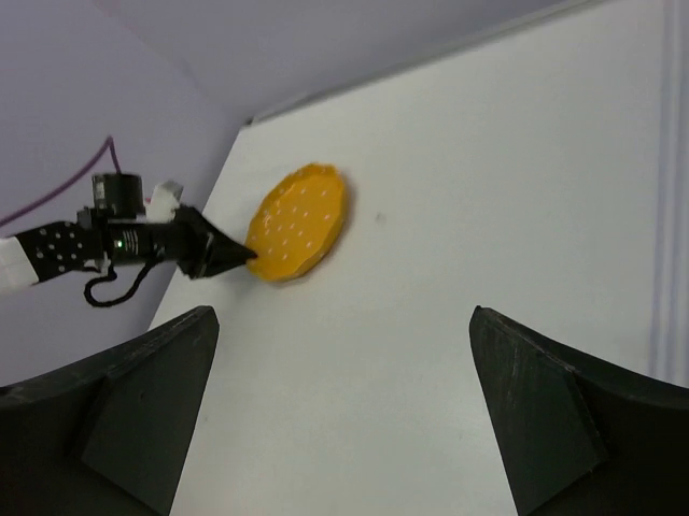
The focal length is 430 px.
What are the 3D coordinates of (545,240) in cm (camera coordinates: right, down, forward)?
(18.4, -1.4, 38.0)

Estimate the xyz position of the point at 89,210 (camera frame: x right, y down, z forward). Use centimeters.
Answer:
(-29.4, -5.4, 49.3)

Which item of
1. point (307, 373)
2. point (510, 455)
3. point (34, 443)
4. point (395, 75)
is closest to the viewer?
point (34, 443)

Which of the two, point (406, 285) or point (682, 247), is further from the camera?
point (406, 285)

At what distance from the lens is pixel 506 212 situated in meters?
0.420

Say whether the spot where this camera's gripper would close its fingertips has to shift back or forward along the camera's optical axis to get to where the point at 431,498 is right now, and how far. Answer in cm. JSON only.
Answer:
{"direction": "forward", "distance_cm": 19.2}

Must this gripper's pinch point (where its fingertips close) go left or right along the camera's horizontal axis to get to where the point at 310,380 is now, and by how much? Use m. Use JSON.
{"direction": "left", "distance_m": 0.034}

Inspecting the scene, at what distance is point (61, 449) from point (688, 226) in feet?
1.300

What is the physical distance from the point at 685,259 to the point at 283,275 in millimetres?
424

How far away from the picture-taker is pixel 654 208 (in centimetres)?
33.4

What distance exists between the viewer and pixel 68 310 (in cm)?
73.3

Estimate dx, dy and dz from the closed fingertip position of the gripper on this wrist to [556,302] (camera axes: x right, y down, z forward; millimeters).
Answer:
(178, 18, 200)

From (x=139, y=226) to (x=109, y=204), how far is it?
0.144ft

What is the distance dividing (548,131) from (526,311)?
19.6cm

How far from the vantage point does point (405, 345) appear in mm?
423

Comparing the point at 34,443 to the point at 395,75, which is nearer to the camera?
the point at 34,443

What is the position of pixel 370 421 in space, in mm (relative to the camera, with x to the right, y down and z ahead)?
(29, 160, 408)

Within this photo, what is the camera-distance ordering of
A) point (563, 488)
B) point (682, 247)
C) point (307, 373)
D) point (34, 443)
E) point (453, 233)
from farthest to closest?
point (307, 373) → point (453, 233) → point (682, 247) → point (563, 488) → point (34, 443)

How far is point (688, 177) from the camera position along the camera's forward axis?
32.9cm

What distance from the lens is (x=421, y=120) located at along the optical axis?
1.861 feet

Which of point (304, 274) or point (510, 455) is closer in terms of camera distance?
point (510, 455)

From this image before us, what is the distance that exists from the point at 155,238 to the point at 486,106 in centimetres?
43.8

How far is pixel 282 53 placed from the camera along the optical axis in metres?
0.743

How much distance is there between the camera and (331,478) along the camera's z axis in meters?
0.407

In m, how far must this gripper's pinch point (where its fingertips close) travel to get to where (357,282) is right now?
0.357

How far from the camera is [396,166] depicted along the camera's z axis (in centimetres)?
55.6

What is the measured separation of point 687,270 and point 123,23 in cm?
93.7
